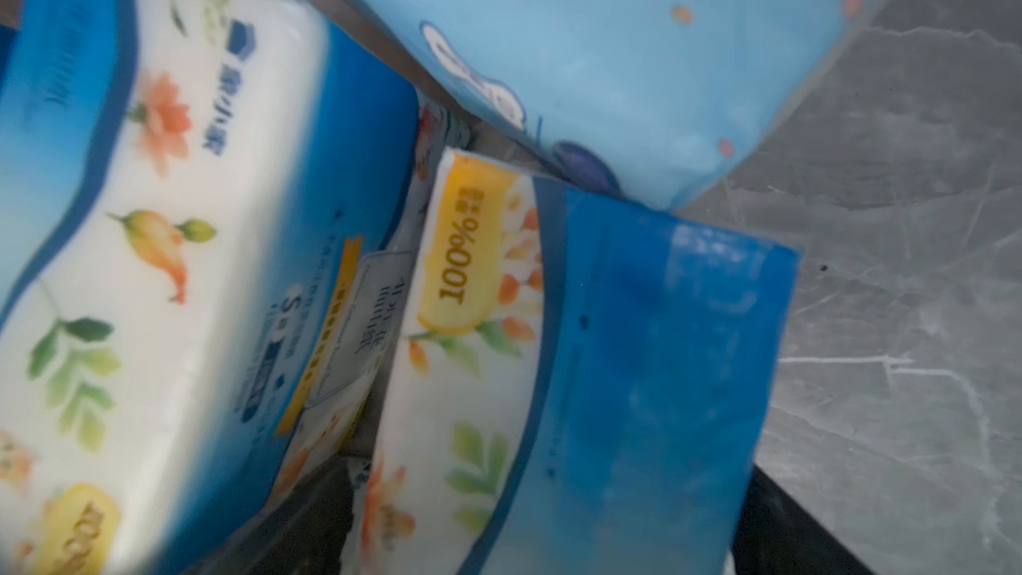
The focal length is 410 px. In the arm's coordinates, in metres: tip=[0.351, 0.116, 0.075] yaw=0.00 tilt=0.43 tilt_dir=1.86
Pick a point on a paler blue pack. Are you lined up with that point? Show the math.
Paler blue pack: at (600, 51)
Going straight down, the gripper lands at: (542, 484)
Gap right in the picture ≈ 0.012 m
Gap up in the picture ≈ 0.078 m
Picture right, in the arm's axes = (cos(yaw), sin(yaw)) = (cos(0.00), sin(0.00)) = (1.000, 0.000)
Picture up, in the arm's axes = (-sin(yaw), cos(yaw)) = (0.000, 1.000)
Move = gap right × picture right + gap up × picture up = 0.012 × (1.000, 0.000) + 0.078 × (0.000, 1.000) = (0.012, 0.078) m
Goal = tip + move = (0.351, 0.116) + (0.012, 0.078) = (0.363, 0.194) m
Distance to move = √(0.012² + 0.078²) = 0.079 m
Lined up (within 0.02 m)? 0.079 ≥ 0.02, so no
